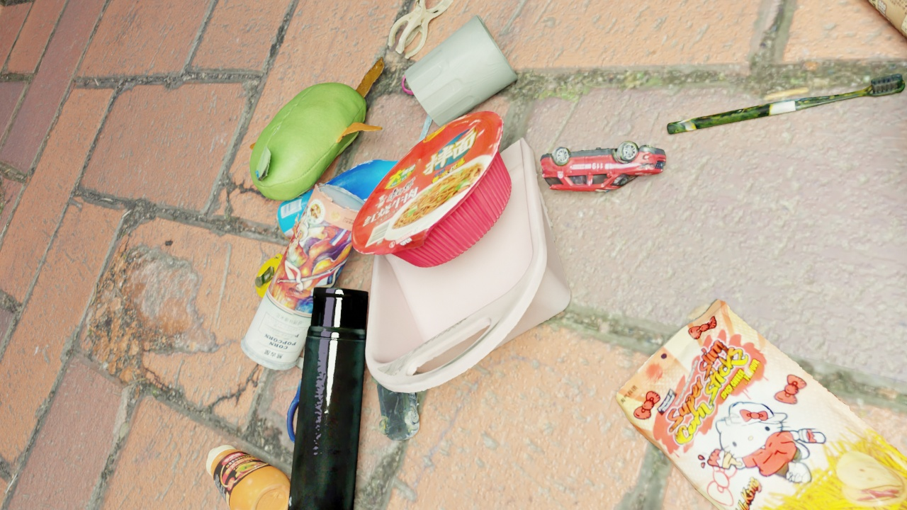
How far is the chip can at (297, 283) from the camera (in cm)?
74.9
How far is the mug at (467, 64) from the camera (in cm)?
75.2
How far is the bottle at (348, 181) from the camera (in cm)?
79.4
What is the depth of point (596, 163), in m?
0.60
